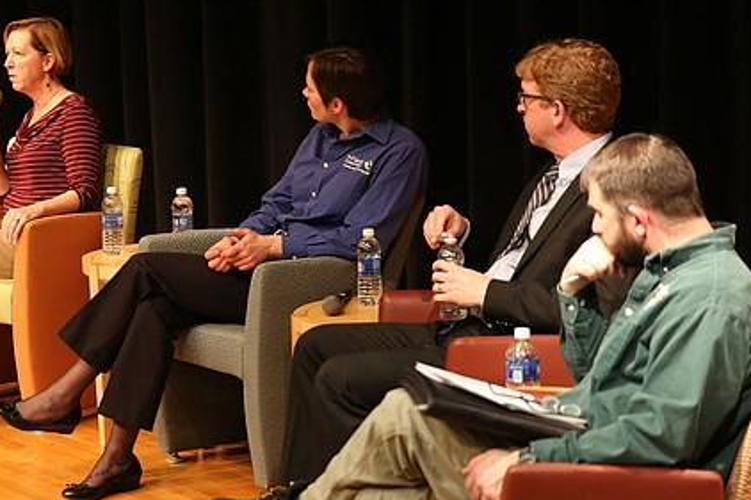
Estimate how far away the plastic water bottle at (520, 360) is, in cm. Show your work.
Edge pixels: (522, 327), (522, 386)
Physical span ~ 11.6 cm
Apparent span = 386 - 327 = 59 px
Focal length ~ 1820 px
Depth = focal length * physical span / apparent span = 1820 * 11.6 / 59 = 357.8 cm
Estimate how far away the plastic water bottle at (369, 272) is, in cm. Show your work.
Edge pixels: (370, 227), (370, 307)
Physical span ~ 19.6 cm
Apparent span = 307 - 227 = 80 px
Depth = focal length * physical span / apparent span = 1820 * 19.6 / 80 = 445.9 cm
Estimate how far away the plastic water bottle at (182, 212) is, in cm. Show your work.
Edge pixels: (181, 186), (182, 232)
Physical span ~ 13.0 cm
Apparent span = sqrt((182 - 181)**2 + (232 - 186)**2) = 46 px
Depth = focal length * physical span / apparent span = 1820 * 13.0 / 46 = 514.3 cm
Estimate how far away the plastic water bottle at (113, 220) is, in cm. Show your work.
Edge pixels: (113, 185), (113, 254)
Physical span ~ 19.6 cm
Apparent span = 254 - 185 = 69 px
Depth = focal length * physical span / apparent span = 1820 * 19.6 / 69 = 517.0 cm
